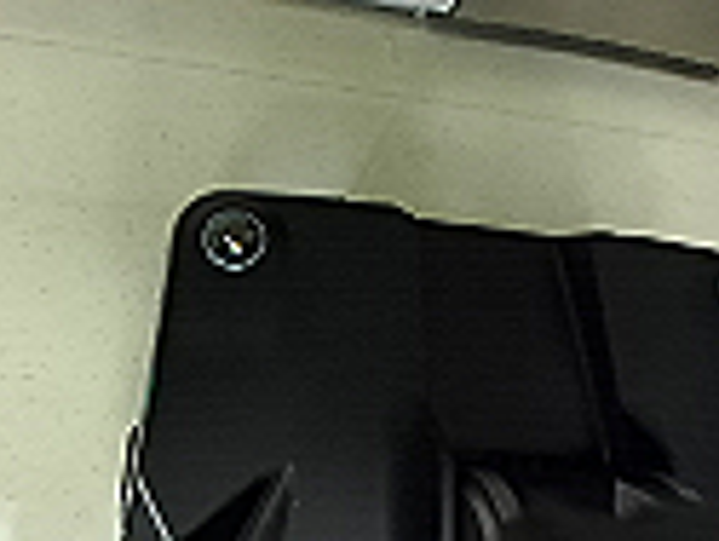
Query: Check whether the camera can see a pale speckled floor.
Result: yes
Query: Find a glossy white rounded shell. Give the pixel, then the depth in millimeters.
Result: no glossy white rounded shell in this image
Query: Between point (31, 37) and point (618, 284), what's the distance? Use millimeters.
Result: 861 millimetres
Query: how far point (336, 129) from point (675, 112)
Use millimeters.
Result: 686 millimetres
